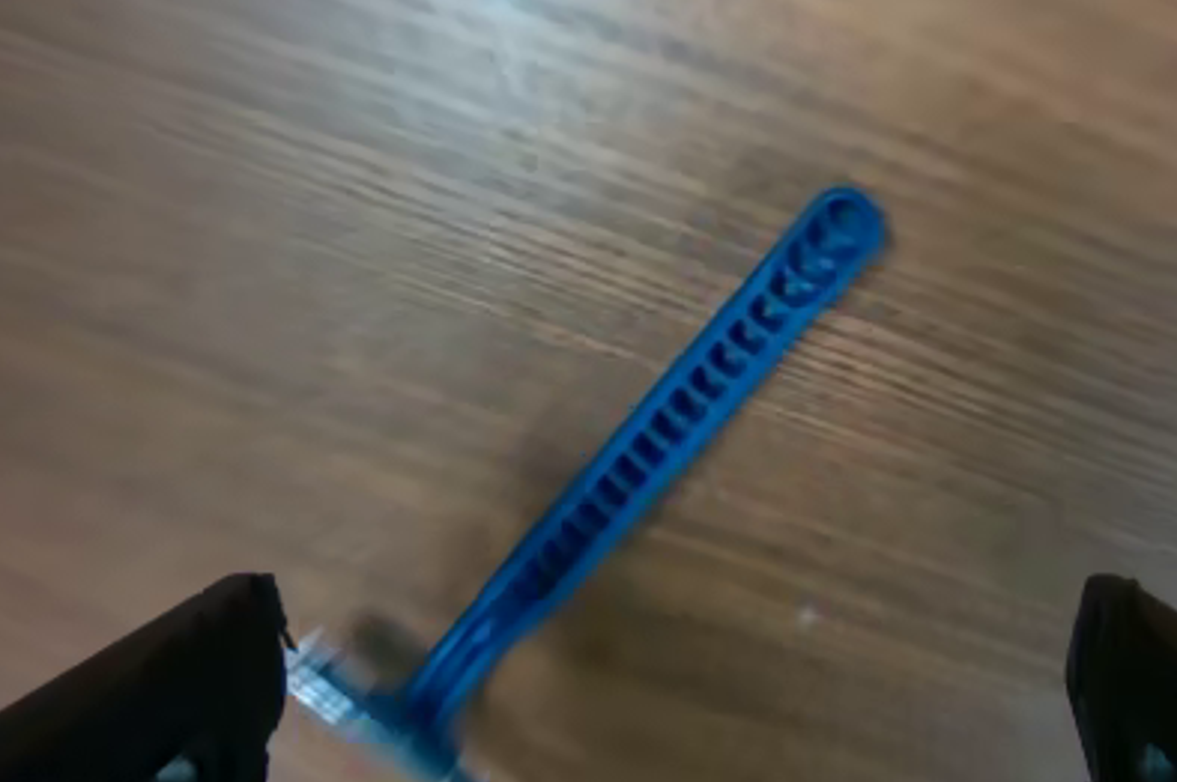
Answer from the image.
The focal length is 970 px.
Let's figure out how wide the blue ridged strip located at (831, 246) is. 11 mm
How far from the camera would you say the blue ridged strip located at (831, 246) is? 138 mm
